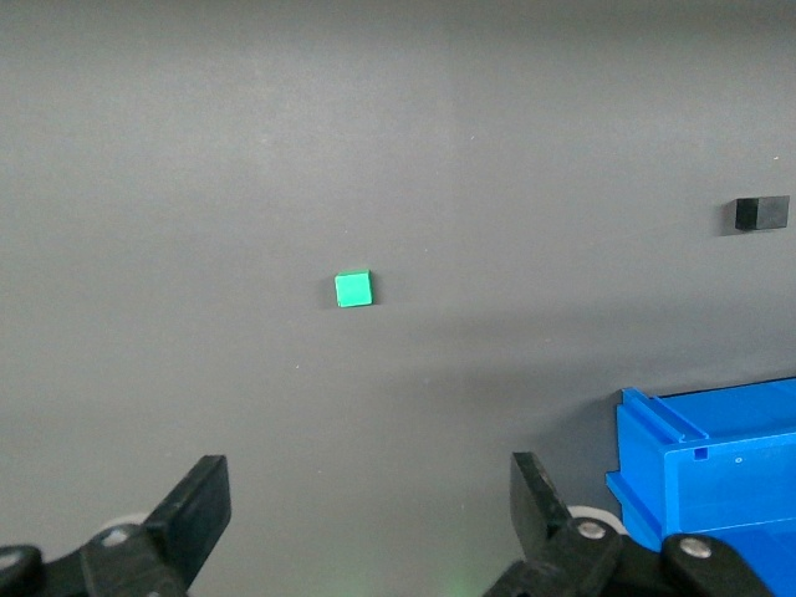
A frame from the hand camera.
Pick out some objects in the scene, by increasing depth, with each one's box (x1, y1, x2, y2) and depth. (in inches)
- black block: [735, 195, 790, 230]; 21.8 in
- green cube: [335, 270, 373, 307]; 21.9 in
- blue plastic bin: [607, 379, 796, 596]; 24.4 in

